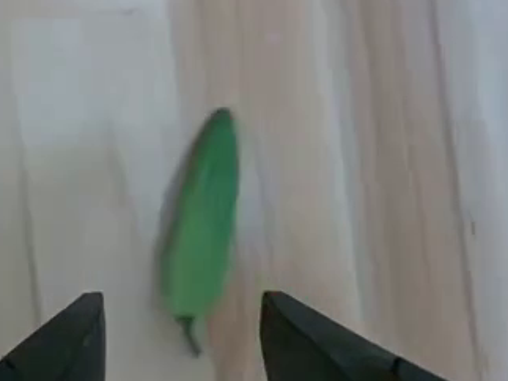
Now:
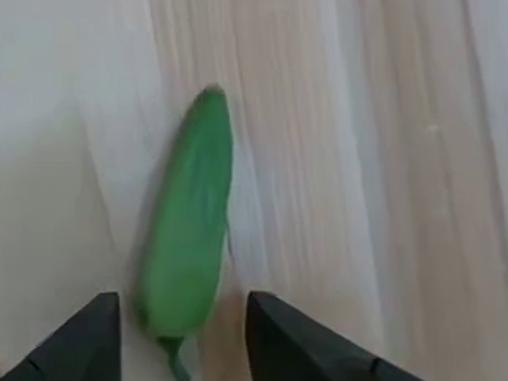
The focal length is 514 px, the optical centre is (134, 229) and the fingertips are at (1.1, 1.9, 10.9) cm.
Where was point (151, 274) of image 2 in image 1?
[172, 263]
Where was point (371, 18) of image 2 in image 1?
[358, 47]
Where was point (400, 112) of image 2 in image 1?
[379, 128]
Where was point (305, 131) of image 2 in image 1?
[300, 144]
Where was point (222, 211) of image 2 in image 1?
[231, 212]
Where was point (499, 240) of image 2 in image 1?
[457, 237]
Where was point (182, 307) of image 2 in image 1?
[197, 292]
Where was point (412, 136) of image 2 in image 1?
[387, 145]
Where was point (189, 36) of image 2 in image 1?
[204, 65]
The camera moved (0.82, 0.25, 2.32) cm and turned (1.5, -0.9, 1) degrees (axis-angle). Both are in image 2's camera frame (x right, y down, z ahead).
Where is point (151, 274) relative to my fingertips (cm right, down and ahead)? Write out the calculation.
Same point in image 1: (172, 263)
Lens distortion: small
With the camera's turn undone = (172, 263) rotated by (-1.5, 0.9, -1) degrees = (181, 276)
Disparity in x = 181 − 151 = 30 px
Pixels from centre = 181 − 134 = 47 px
Depth = (focal length × move right − pixels from centre × move ahead) / disparity = (514 × 0.82 − 47 × 2.32) / 30 = (421.48 − 109.04) / 30 = 312.44 / 30 = 10.4 cm
Right of the camera = (x − centre x) × depth / focal length = (151 − 134) × 10.4 / 514 = 0.3 cm
Down from the camera = (y − centre y) × depth / focal length = (274 − 229) × 10.4 / 514 = 0.9 cm
Offset = (right, down, depth) − fingertips = (0.3, 0.9, 10.4) − (1.1, 1.9, 10.9) = (-0.8, -1.0, -0.5) cm
Between the fingers? maybe
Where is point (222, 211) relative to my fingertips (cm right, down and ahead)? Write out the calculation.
Same point in image 1: (231, 212)
Lens distortion: small
With the camera's turn undone = (231, 212) rotated by (-1.5, 0.9, -1) degrees = (239, 224)
Disparity in x = 239 − 222 = 17 px
Pixels from centre = 239 − 134 = 105 px
Depth = (focal length × move right − pixels from centre × move ahead) / disparity = (514 × 0.82 − 105 × 2.32) / 17 = (421.48 − 243.6) / 17 = 177.88 / 17 = 10.5 cm
Right of the camera = (x − centre x) × depth / focal length = (222 − 134) × 10.5 / 514 = 1.8 cm
Down from the camera = (y − centre y) × depth / focal length = (211 − 229) × 10.5 / 514 = -0.4 cm
Offset = (right, down, depth) − fingertips = (1.8, -0.4, 10.5) − (1.1, 1.9, 10.9) = (0.7, -2.3, -0.4) cm
Between the fingers? no
